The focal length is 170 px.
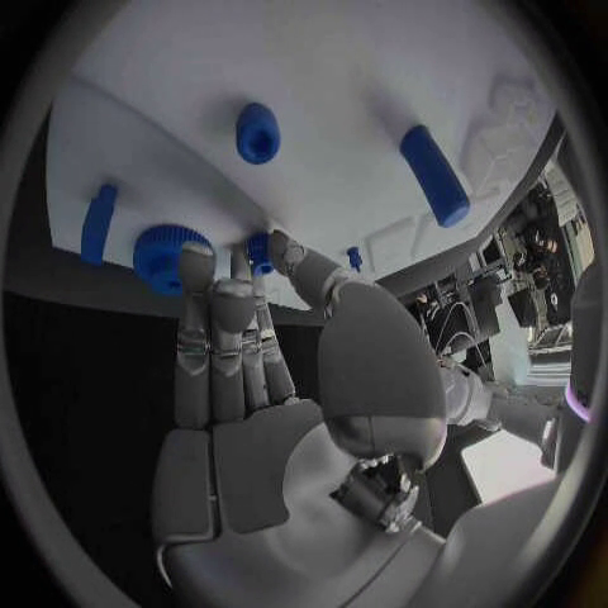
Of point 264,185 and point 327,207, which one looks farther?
point 327,207

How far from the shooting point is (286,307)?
1.109 feet

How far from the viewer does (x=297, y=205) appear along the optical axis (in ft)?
0.302

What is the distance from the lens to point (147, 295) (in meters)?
0.148

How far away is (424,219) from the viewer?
0.138 m

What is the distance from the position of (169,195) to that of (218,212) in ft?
0.099

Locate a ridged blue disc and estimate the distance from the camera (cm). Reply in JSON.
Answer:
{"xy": [171, 257], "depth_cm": 8.9}

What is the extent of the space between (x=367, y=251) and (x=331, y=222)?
0.082m

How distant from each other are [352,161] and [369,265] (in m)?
0.169

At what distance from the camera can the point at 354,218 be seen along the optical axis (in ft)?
0.400

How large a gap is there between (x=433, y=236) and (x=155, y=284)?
29.4 centimetres

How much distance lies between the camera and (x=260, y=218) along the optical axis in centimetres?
10.5

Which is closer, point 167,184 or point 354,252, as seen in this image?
point 167,184

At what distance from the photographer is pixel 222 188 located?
0.250 feet

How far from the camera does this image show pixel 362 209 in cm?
11.1

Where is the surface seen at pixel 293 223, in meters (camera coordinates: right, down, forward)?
(-0.004, -0.042, 0.107)

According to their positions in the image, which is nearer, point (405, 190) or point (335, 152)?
point (335, 152)

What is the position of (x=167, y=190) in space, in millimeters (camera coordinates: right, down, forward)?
(-67, -46, 64)
